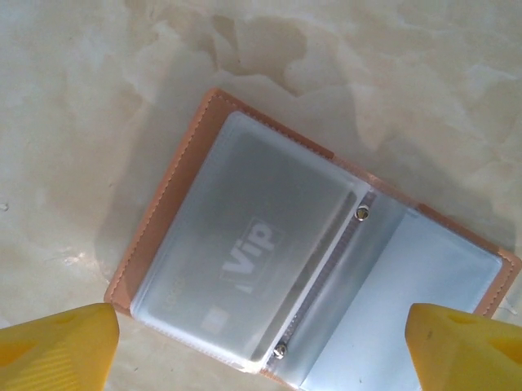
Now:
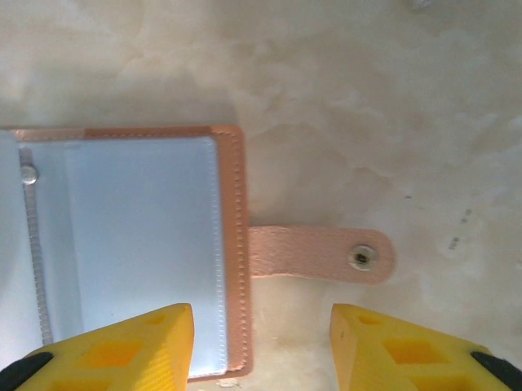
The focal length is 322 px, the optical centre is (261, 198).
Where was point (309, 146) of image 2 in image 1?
out of view
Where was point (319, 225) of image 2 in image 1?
out of view
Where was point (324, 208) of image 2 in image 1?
out of view
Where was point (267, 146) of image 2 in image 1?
out of view
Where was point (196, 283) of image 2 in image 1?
hidden
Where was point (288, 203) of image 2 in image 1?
out of view
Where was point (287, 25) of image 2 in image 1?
out of view
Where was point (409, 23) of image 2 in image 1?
out of view
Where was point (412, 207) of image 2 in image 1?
out of view
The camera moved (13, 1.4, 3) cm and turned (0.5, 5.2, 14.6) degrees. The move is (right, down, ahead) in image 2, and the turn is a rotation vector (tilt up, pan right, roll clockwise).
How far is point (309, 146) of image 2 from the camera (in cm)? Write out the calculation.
Same point in image 1: out of view, so can't triangulate
Depth ≈ 13.4 cm
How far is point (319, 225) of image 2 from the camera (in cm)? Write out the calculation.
Same point in image 1: out of view, so can't triangulate
Depth ≈ 13.8 cm
